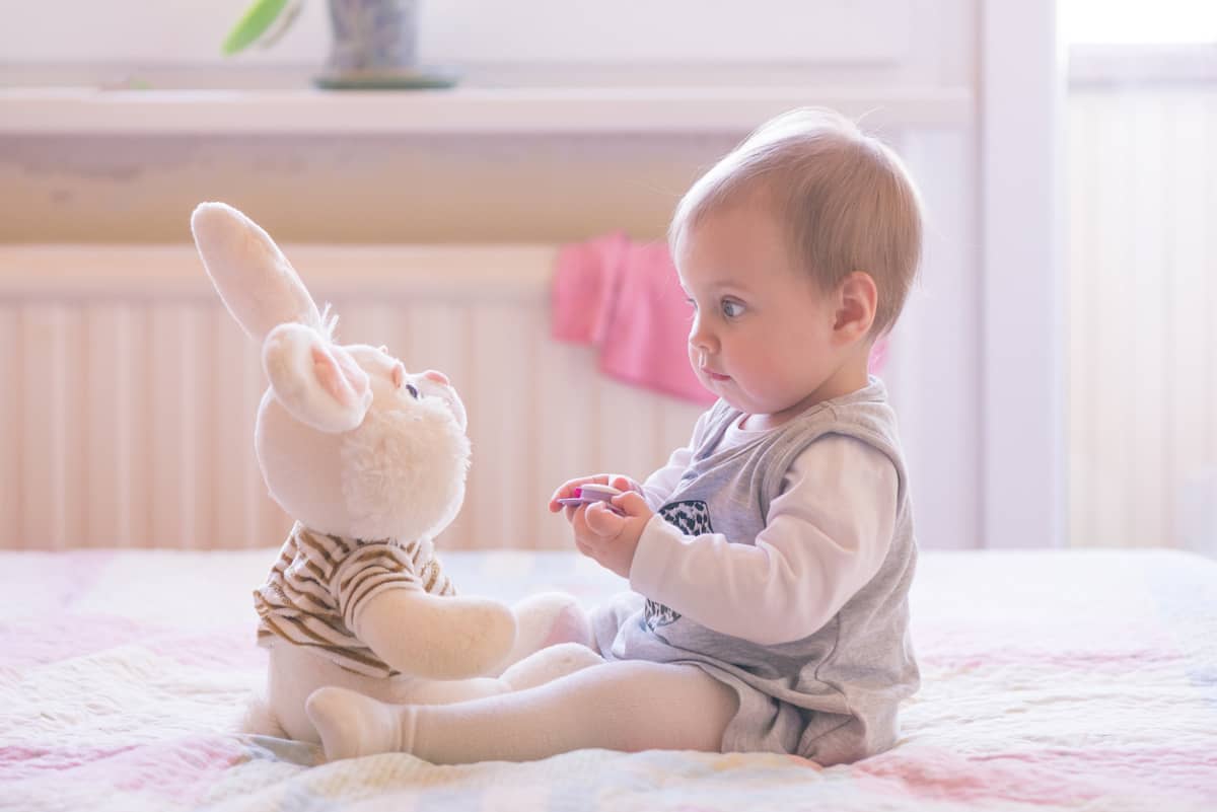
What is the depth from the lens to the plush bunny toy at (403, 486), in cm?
181.1
